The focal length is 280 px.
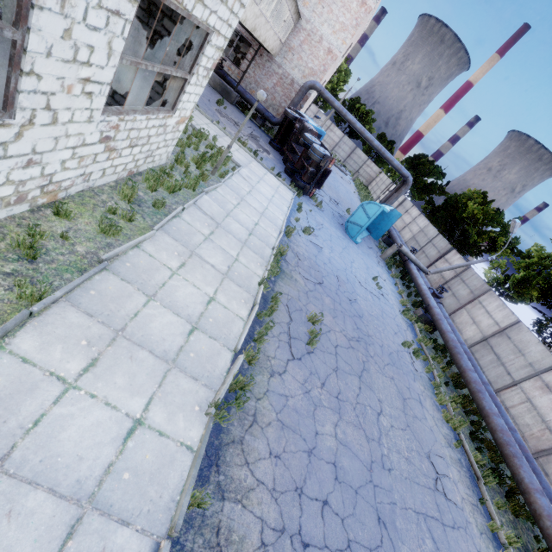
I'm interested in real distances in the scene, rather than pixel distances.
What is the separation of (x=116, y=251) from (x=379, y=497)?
289 inches

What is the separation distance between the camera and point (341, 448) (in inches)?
235

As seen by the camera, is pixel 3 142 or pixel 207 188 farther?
pixel 207 188

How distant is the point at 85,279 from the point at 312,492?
5.41 meters

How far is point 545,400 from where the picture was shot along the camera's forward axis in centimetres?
1152

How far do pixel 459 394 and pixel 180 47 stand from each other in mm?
16623

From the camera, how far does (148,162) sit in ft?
26.2

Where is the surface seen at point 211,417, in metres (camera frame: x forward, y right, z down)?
(4.51, -1.05, 2.32)

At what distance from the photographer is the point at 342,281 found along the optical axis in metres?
12.3

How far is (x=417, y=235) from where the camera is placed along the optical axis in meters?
26.8

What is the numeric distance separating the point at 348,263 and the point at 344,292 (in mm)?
3349

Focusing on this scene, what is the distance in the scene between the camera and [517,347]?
1366 centimetres

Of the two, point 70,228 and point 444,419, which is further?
point 444,419

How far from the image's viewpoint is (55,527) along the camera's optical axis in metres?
2.82

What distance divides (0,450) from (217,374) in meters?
2.92

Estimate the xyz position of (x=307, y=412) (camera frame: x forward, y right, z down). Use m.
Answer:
(6.01, 0.69, 2.98)

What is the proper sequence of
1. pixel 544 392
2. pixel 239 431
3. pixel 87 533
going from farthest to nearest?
pixel 544 392, pixel 239 431, pixel 87 533

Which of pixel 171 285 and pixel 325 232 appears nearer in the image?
pixel 171 285

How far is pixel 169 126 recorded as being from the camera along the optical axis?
760 centimetres

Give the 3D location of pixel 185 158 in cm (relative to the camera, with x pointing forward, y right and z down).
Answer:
(1038, -339, -443)

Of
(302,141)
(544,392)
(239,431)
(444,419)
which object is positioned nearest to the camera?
(239,431)

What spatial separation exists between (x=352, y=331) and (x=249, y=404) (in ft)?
18.6

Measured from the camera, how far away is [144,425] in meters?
3.91
